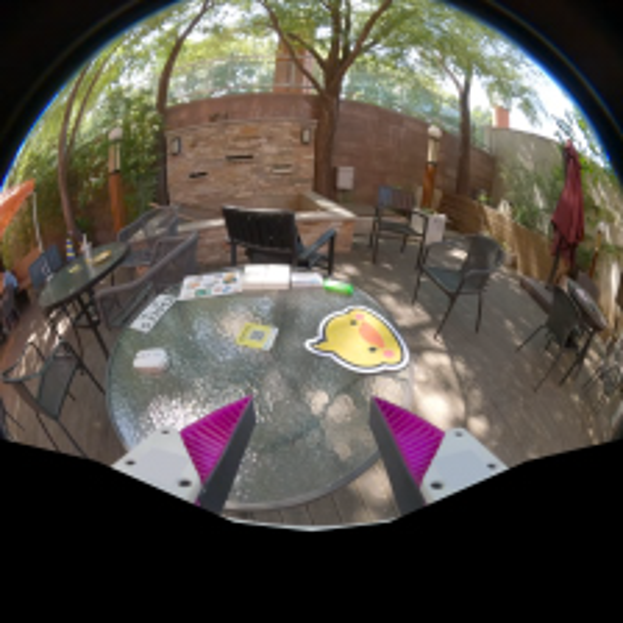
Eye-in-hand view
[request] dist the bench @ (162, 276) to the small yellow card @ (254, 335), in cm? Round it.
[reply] 61 cm
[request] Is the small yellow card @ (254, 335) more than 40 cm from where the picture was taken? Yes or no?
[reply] Yes
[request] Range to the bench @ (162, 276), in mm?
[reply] 881 mm
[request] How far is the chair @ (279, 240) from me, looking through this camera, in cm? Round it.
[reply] 123 cm
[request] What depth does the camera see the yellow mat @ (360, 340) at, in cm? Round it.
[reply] 59 cm
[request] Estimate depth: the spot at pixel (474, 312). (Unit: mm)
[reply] 1994 mm
